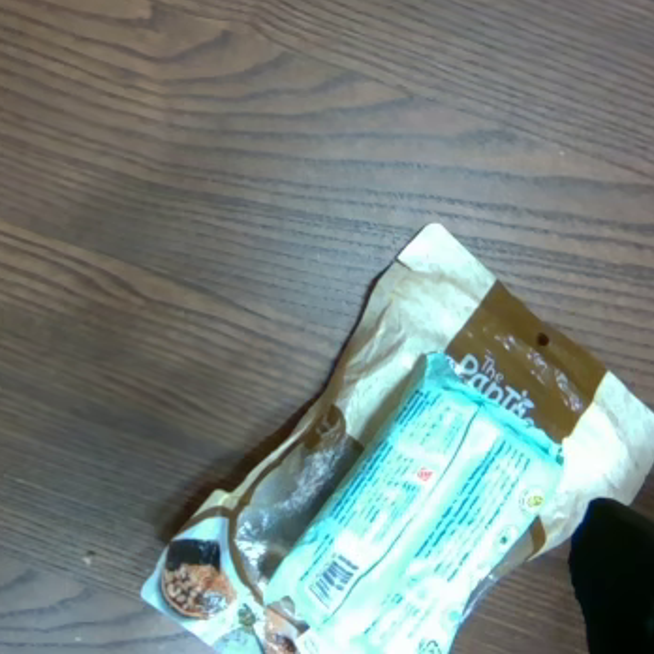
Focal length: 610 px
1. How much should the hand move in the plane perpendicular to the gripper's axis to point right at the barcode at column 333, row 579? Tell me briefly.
Adjust 1.5 inches right and 5.5 inches down.
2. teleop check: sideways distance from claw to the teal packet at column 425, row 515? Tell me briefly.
My estimate is 2.9 inches right.
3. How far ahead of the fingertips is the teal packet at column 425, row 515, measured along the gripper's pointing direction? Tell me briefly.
Around 4.7 inches forward.
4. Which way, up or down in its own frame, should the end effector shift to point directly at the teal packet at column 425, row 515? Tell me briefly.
You'd move down.
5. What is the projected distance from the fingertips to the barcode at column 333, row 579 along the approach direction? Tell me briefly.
4.3 inches forward.
